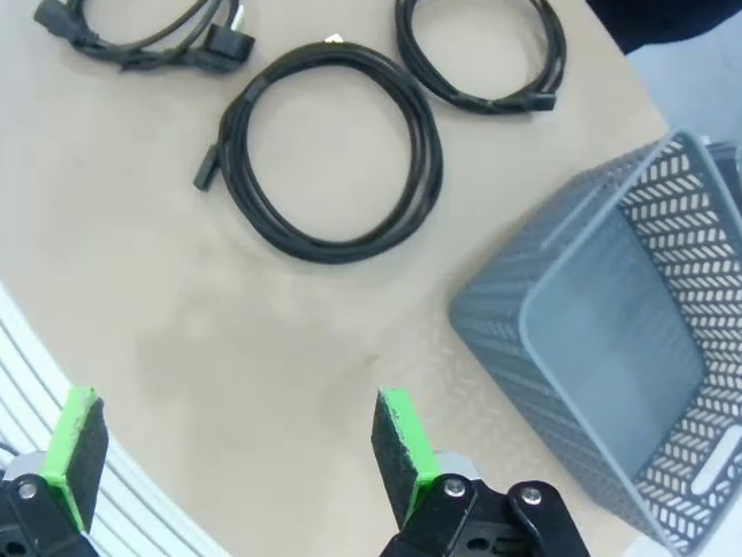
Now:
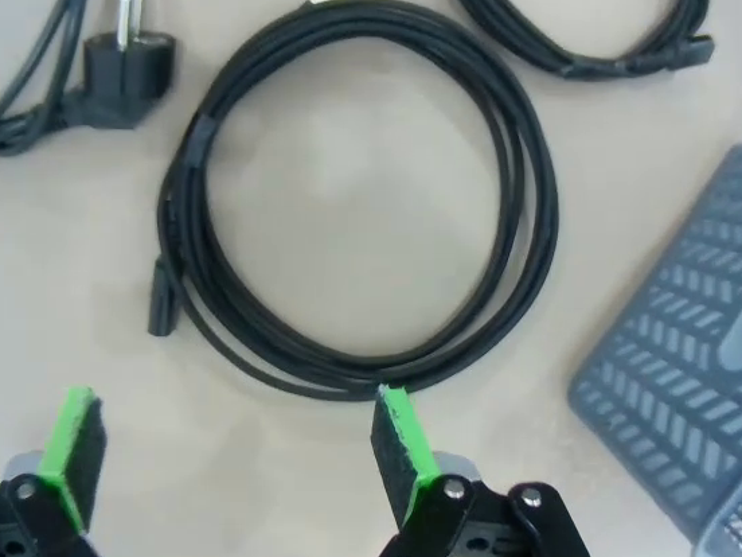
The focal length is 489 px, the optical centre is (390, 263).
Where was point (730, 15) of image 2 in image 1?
[581, 91]
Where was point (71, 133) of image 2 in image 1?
[181, 71]
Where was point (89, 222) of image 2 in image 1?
[171, 123]
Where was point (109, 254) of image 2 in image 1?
[177, 144]
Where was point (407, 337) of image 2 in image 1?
[343, 235]
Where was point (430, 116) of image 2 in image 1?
[377, 113]
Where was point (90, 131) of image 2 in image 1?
[194, 72]
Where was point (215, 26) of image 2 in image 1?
[274, 43]
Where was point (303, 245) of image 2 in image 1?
[293, 164]
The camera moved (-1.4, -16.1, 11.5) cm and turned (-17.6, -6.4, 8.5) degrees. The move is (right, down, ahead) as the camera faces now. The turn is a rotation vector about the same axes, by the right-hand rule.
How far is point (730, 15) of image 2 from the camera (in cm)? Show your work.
Same point in image 1: (581, 91)
Lens distortion: too large to triangulate
Depth by eye ≈ 21.7 cm
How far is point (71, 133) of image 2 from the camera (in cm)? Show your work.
Same point in image 1: (181, 71)
Lens distortion: too large to triangulate
Depth by eye ≈ 17.8 cm
